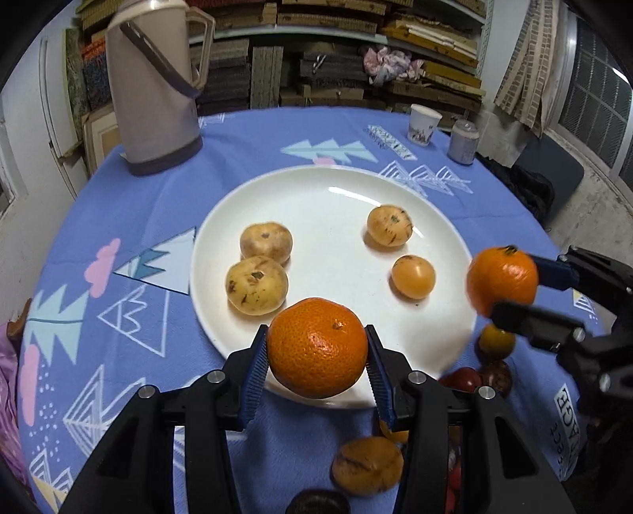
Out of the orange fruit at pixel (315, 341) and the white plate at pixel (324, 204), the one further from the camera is the white plate.
